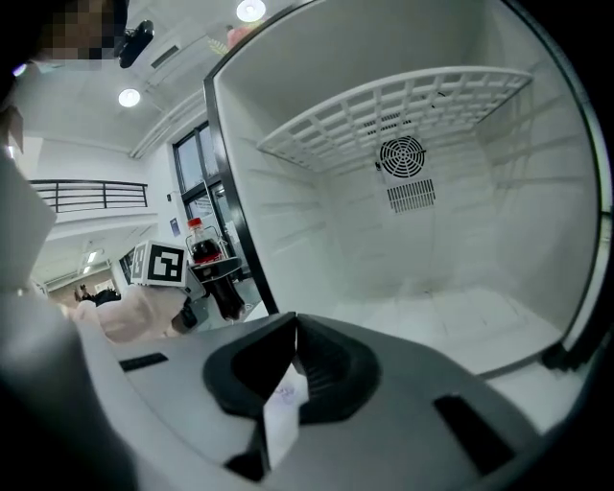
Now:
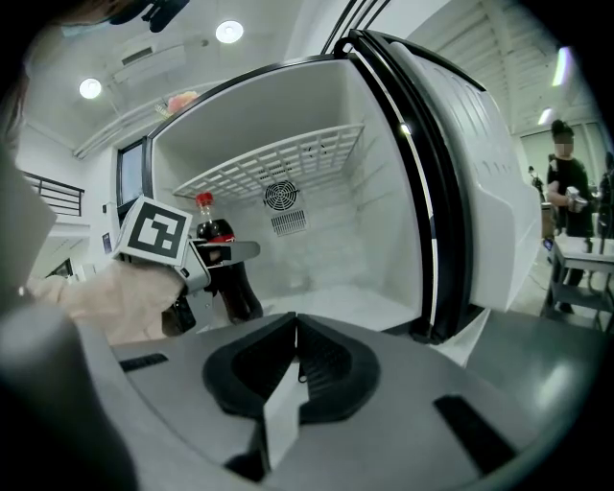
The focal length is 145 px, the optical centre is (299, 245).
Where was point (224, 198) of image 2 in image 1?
[323, 159]
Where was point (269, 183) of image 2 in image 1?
[386, 138]
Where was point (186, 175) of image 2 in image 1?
[270, 123]
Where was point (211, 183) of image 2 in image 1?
[319, 129]
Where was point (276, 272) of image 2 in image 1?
[388, 264]
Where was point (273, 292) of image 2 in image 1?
[380, 292]
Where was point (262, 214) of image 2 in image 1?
[373, 182]
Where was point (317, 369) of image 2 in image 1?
on the gripper
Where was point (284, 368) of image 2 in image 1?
on the gripper
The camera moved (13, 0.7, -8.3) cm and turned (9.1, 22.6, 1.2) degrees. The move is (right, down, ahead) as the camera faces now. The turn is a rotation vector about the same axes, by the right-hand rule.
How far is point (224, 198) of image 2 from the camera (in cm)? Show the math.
Same point in image 1: (323, 159)
Lens distortion: too large to triangulate
Estimated depth ≈ 34.1 cm
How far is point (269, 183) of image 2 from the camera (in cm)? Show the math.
Same point in image 1: (386, 138)
Lens distortion: too large to triangulate
Estimated depth ≈ 33.6 cm
